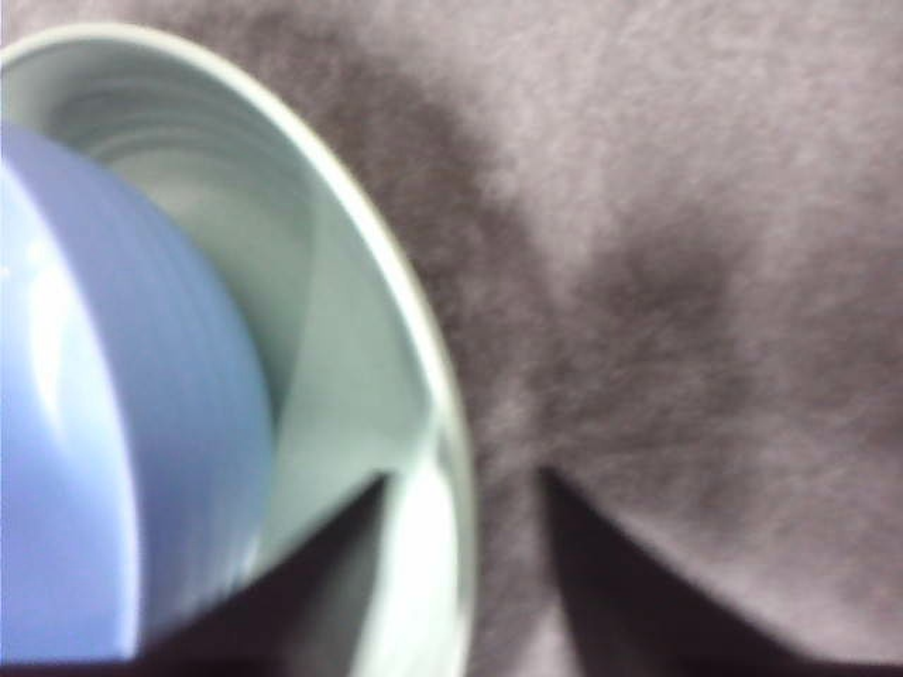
Input: Specify the displacement of the fingertips to the bowl located at column 98, row 425, resolved along the gripper's left-right, up-down and forward-back axes. Give it in metres. Reply in plain English.
Output: The bowl located at column 98, row 425 is 0.081 metres to the left, 0.003 metres up and 0.021 metres forward.
Input: how far to strafe and how far to raise or lower to aim at the plate located at column 367, row 325
Give it in metres. Reply in plain English.
Output: Shift 0.019 metres to the left and 0.031 metres up.
